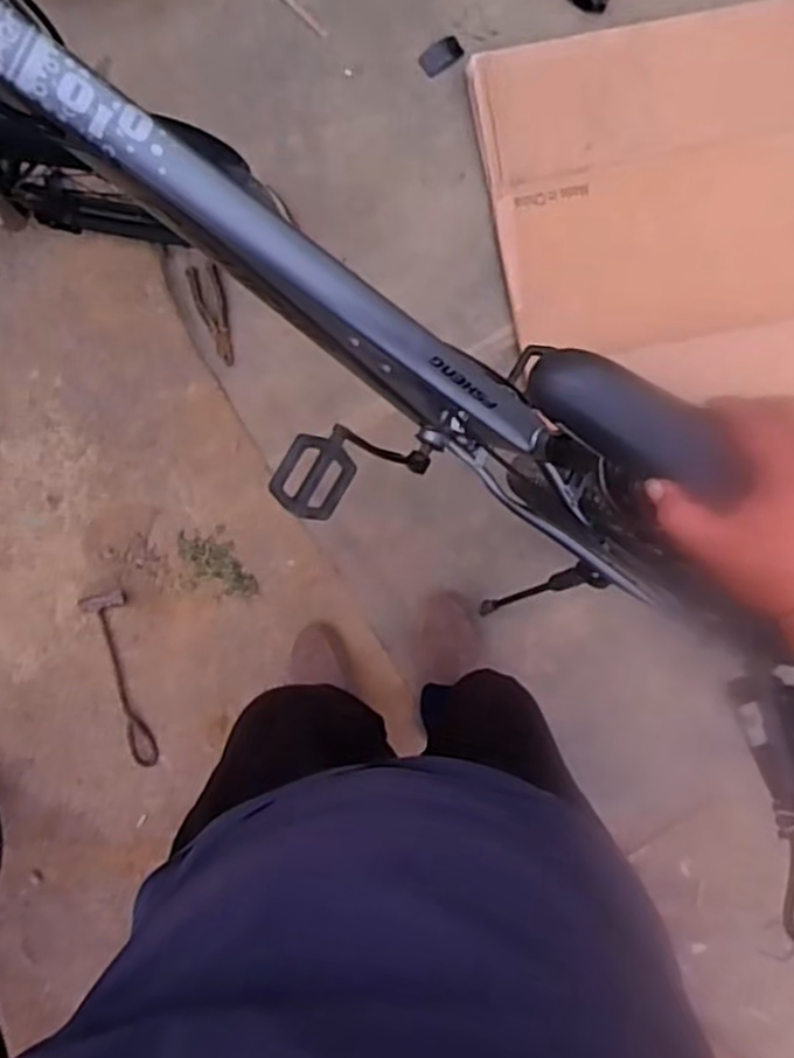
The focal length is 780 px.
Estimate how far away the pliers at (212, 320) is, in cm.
128.5
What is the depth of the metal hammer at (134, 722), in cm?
133.2
